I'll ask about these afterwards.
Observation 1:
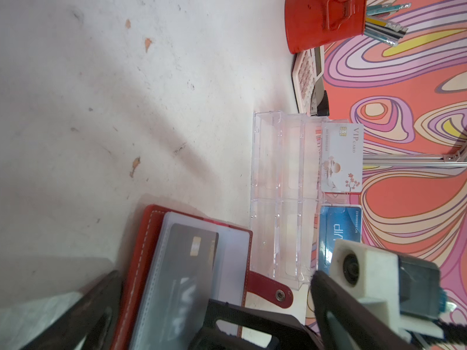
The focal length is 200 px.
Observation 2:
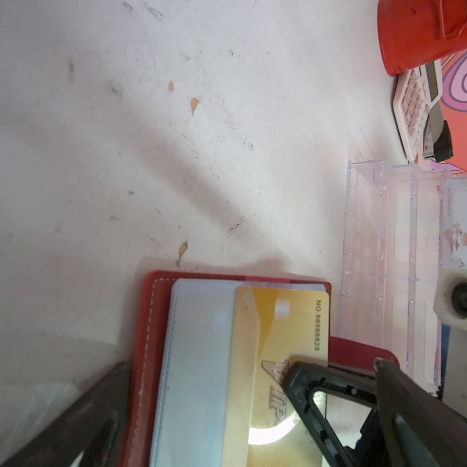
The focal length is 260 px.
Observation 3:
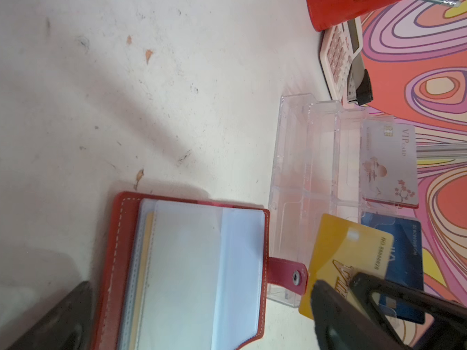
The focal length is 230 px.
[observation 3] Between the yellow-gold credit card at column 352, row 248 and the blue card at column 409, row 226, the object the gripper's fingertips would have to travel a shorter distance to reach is the yellow-gold credit card.
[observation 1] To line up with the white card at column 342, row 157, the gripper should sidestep right.
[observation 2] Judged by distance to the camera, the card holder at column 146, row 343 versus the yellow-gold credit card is closer.
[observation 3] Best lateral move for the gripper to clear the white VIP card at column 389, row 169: left.
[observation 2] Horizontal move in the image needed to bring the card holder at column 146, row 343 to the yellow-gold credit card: right.
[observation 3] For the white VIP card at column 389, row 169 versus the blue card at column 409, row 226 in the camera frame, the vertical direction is up.
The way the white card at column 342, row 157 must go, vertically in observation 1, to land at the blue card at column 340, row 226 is down.
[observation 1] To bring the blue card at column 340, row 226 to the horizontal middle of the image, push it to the left.
